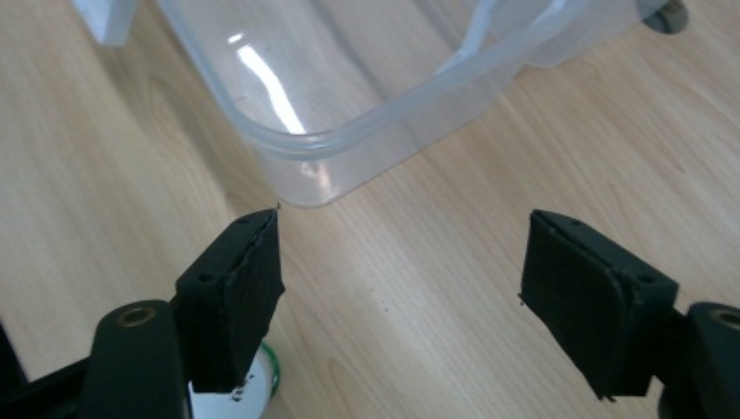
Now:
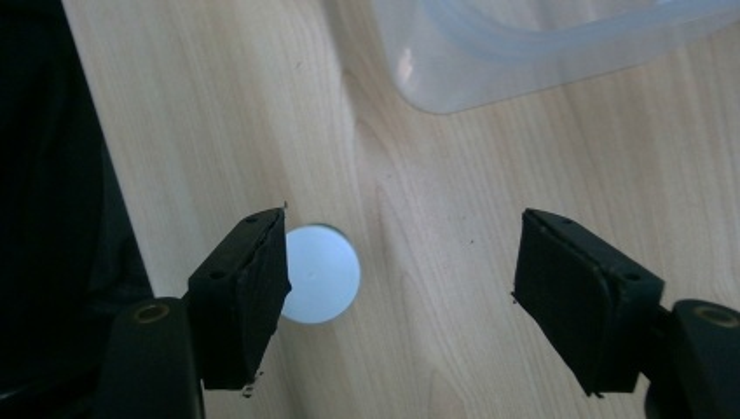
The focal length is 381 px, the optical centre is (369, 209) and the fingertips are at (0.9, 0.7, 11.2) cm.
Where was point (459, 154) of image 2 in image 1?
[350, 234]
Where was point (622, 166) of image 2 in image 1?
[494, 202]
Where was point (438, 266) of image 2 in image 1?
[362, 342]
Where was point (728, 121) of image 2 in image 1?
[562, 140]
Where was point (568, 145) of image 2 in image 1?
[442, 198]
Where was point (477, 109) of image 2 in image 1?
[353, 191]
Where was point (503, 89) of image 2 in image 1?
[371, 169]
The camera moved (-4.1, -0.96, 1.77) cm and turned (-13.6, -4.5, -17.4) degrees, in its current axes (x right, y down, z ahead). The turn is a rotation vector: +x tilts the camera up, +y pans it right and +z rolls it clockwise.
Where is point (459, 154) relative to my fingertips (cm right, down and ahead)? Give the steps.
Match in image 1: (350, 234)
Lens distortion: small
With the camera's turn undone = (350, 234) rotated by (13.6, 4.5, 17.4) degrees = (387, 142)
Shift in x = 387 - 459 = -72 px
Pixels from centre = 387 - 369 = 18 px
Depth = (focal length · move right - pixels from centre · move ahead) / shift = (381 · (-4.1) - 18 · 1.77) / (-72) = (-1562.1 - 31.86) / (-72) = -1593.96 / (-72) = 22.1 cm
Right of the camera = (x - centre x) · depth / focal length = (459 - 369) · 22.1 / 381 = 5.2 cm
Down from the camera = (y - centre y) · depth / focal length = (154 - 209) · 22.1 / 381 = -3.2 cm
From the fingertips = (right, down, depth) - fingertips = (5.2, -3.2, 22.1) - (0.9, 0.7, 11.2) = (4.3, -3.9, 10.9) cm
Is that point where the fingertips would close? no
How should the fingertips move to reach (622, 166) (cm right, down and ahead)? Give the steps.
Match in image 1: (494, 202)
Lens distortion: small
With the camera's turn undone = (494, 202) rotated by (13.6, 4.5, 17.4) degrees = (541, 154)
Shift in x = 541 - 622 = -81 px
Pixels from centre = 541 - 369 = 172 px
Depth = (focal length · move right - pixels from centre · move ahead) / shift = (381 · (-4.1) - 172 · 1.77) / (-81) = (-1562.1 - 304.44) / (-81) = -1866.54 / (-81) = 23.0 cm
Right of the camera = (x - centre x) · depth / focal length = (622 - 369) · 23.0 / 381 = 15.3 cm
Down from the camera = (y - centre y) · depth / focal length = (166 - 209) · 23.0 / 381 = -2.6 cm
From the fingertips = (right, down, depth) - fingertips = (15.3, -2.6, 23.0) - (0.9, 0.7, 11.2) = (14.4, -3.3, 11.8) cm
Is that point where the fingertips would close? no
